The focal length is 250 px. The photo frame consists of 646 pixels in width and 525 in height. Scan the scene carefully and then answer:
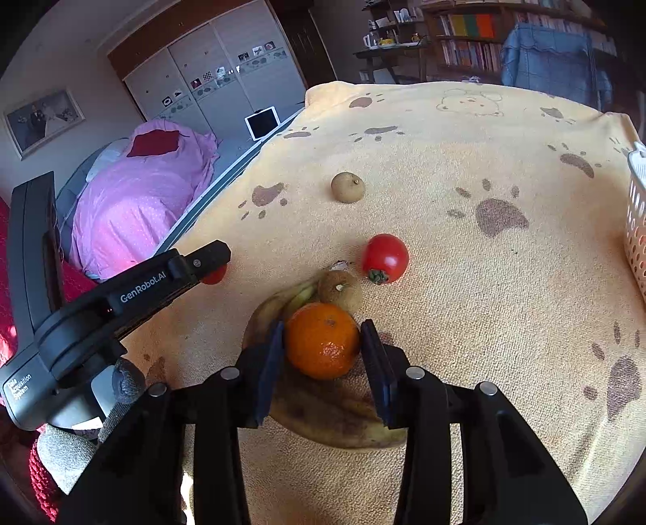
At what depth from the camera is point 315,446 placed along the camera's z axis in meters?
0.104

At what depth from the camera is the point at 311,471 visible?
9.4 cm

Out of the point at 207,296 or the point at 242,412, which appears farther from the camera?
the point at 207,296

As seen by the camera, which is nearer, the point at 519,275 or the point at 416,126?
the point at 519,275

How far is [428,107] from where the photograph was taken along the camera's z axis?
0.892 ft

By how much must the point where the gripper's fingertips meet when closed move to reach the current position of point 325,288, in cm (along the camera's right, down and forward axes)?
(0.2, -2.3, 1.0)

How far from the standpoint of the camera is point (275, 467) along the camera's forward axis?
0.099 metres

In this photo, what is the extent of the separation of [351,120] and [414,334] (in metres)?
0.317

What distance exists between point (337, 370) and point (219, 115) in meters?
3.863

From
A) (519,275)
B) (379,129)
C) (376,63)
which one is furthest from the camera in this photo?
(376,63)

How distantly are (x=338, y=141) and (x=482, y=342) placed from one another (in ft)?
0.864

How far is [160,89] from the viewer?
2.324 metres

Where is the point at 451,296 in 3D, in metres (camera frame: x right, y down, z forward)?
(0.076, 0.018, 0.129)

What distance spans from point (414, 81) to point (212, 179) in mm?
2371

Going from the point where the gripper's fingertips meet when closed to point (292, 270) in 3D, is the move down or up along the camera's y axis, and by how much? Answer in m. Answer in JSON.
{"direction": "up", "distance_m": 0.032}

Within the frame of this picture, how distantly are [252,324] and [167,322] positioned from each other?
0.386 feet

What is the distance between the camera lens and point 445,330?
11.9cm

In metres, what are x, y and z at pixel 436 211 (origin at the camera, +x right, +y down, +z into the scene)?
(0.087, -0.040, 0.169)

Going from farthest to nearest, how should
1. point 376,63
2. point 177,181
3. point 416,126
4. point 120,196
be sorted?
point 376,63 → point 177,181 → point 120,196 → point 416,126

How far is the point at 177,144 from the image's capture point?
154.4cm

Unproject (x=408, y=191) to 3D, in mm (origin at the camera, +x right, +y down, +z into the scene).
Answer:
(73, -60, 189)

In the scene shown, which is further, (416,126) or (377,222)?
(416,126)

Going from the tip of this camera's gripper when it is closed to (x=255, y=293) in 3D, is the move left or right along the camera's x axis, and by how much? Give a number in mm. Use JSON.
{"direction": "left", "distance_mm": 50}

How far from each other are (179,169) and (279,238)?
4.566 ft

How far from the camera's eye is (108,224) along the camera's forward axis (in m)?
0.840

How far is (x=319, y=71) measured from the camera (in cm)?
396.4

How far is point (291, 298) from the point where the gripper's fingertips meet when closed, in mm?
33
